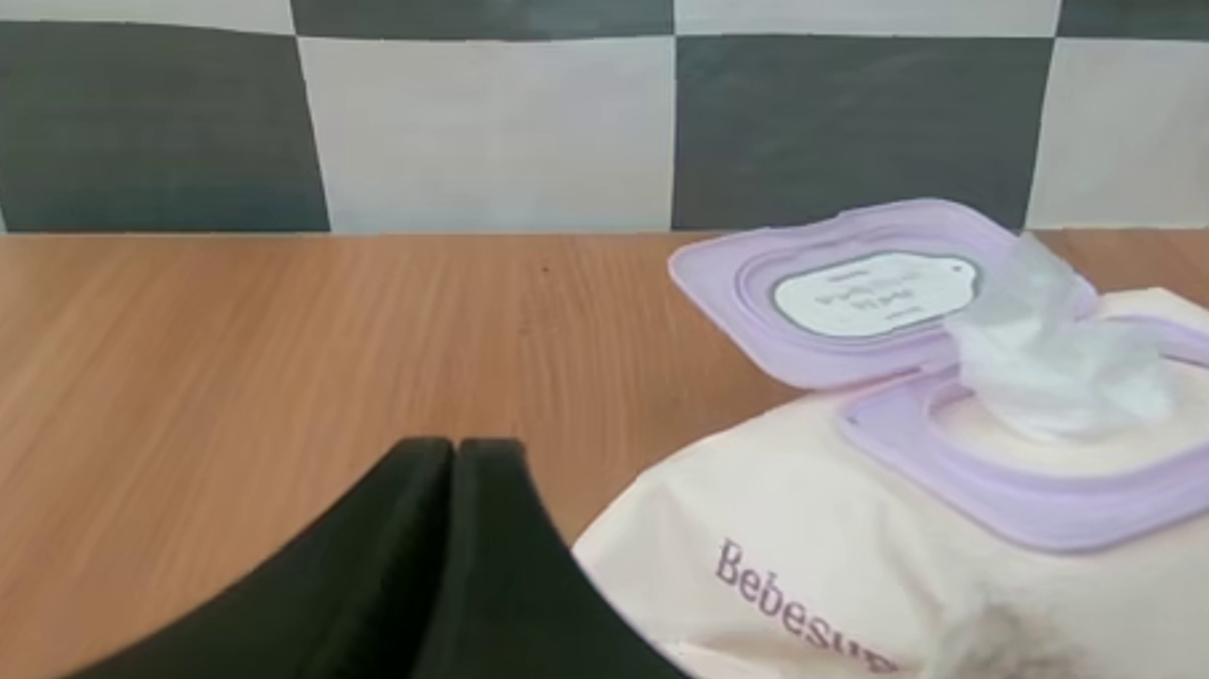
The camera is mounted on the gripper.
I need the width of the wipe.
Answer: Around 4.2 cm
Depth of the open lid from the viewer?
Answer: Around 28.2 cm
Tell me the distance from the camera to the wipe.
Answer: Around 22.1 cm
